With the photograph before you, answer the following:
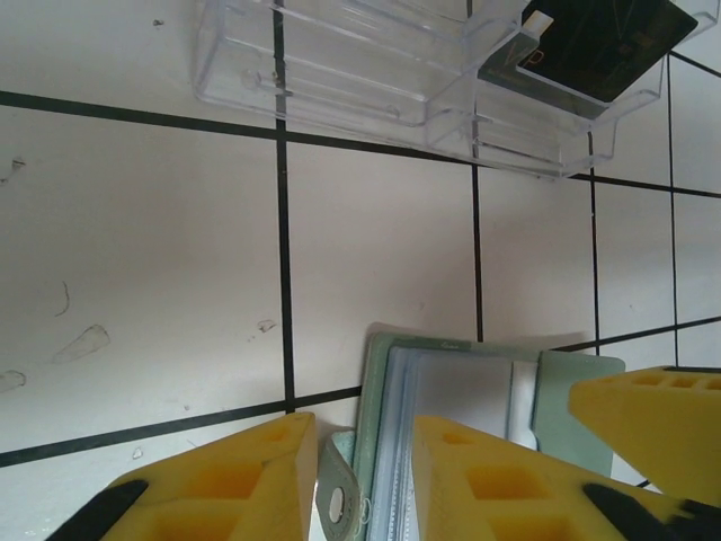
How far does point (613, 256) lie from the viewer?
0.279 metres

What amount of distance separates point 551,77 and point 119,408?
0.209 metres

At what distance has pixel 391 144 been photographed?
0.627 feet

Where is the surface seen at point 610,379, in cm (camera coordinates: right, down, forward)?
(10.2, 4.3, 18.0)

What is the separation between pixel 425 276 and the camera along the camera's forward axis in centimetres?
20.0

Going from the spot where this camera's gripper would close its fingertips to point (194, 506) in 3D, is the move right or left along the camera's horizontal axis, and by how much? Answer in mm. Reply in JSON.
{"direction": "left", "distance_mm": 23}

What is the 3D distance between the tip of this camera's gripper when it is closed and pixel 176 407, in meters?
0.080

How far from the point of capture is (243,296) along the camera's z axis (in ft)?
0.516

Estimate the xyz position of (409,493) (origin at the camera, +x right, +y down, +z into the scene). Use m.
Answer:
(0.021, 0.090, 0.182)

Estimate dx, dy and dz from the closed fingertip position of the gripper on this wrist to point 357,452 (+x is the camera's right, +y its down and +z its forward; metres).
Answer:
(-0.002, 0.037, 0.082)

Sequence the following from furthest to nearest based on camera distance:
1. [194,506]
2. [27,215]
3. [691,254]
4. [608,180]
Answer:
[691,254], [608,180], [27,215], [194,506]

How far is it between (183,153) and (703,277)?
1.261 ft

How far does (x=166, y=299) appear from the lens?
0.144 meters

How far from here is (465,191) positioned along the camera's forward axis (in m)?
0.214

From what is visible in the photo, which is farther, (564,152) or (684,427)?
(564,152)

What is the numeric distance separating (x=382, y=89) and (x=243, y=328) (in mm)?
114

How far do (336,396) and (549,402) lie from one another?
12.3 cm

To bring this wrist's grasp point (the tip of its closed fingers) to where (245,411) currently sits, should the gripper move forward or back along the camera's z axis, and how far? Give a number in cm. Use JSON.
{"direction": "forward", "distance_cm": 6.3}

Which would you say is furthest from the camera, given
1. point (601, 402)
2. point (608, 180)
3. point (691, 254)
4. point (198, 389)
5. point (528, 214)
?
point (691, 254)

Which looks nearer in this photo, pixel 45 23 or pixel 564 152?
pixel 45 23

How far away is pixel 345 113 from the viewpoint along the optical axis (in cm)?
17.9

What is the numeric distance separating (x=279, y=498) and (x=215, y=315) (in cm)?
10.0

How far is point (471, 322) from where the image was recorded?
0.703 ft

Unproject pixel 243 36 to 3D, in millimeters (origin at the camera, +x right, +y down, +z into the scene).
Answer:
(-41, -84, 158)

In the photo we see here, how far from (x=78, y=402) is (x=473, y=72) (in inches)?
7.25

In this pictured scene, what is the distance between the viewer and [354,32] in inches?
7.13

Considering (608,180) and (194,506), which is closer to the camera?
(194,506)
